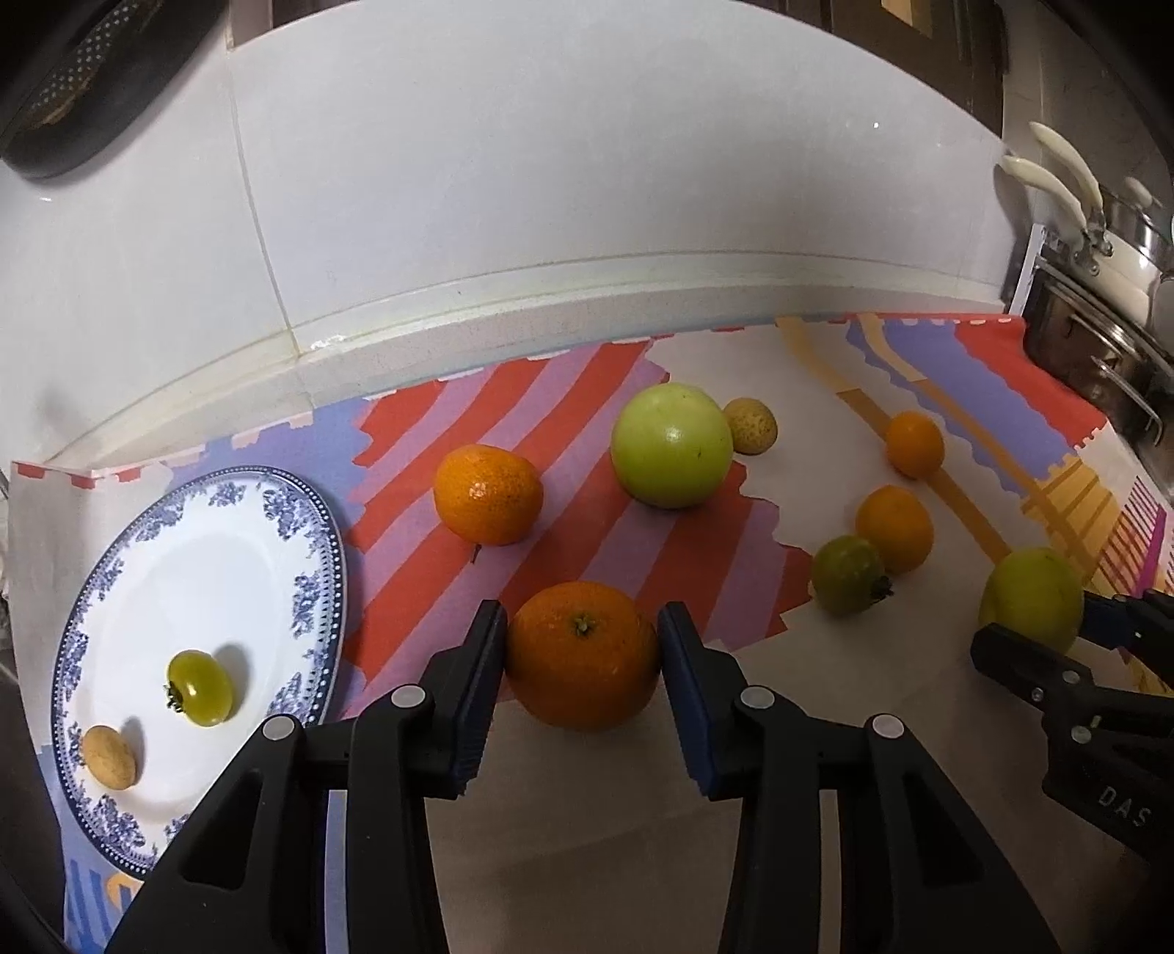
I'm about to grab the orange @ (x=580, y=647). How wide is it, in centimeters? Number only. 3.7
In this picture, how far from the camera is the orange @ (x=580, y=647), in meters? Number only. 0.099
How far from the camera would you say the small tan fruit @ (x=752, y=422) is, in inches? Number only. 7.6
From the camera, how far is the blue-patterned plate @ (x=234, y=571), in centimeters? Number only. 16.1
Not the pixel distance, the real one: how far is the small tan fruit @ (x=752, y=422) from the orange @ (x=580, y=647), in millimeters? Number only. 139
